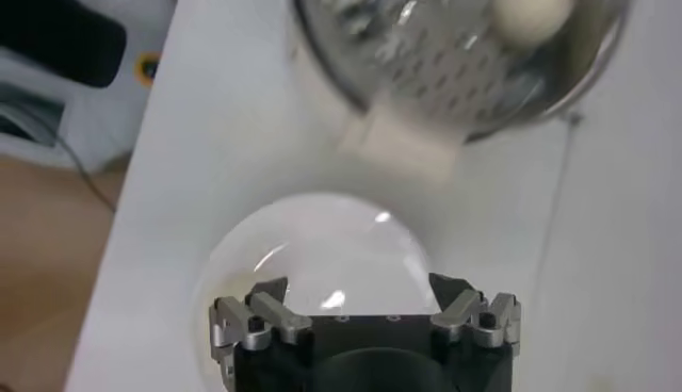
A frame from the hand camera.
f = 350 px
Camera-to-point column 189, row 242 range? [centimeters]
42.1 cm
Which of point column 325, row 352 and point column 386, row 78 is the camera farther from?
point column 386, row 78
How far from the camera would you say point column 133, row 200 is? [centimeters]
40.7 cm
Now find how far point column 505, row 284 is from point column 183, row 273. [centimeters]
44.6 cm
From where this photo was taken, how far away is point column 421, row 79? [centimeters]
33.1 cm
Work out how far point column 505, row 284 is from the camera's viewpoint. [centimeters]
51.9 cm
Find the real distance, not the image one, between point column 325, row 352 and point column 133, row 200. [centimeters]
36.3 cm
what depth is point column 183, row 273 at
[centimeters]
42.0 cm
